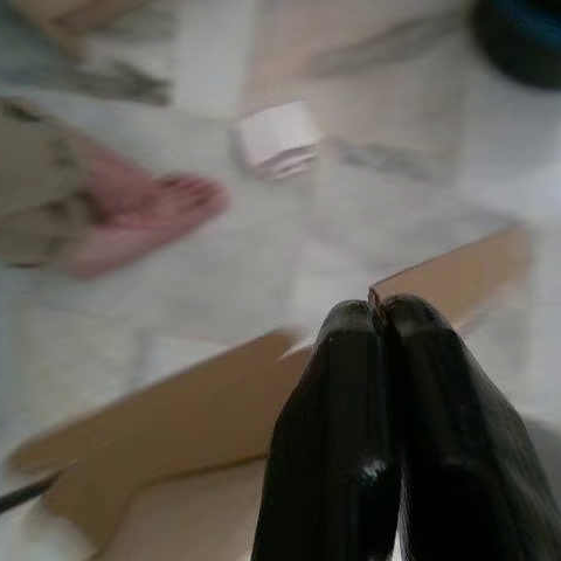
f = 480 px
Tell me the distance from the viewpoint to the small white scrap.
A) 27 in
B) 17 in
C) 10 in
D) 6 in
A) 27 in
the small white scrap how wide
A) 5 in
B) 8 in
C) 15 in
D) 2 in
A) 5 in
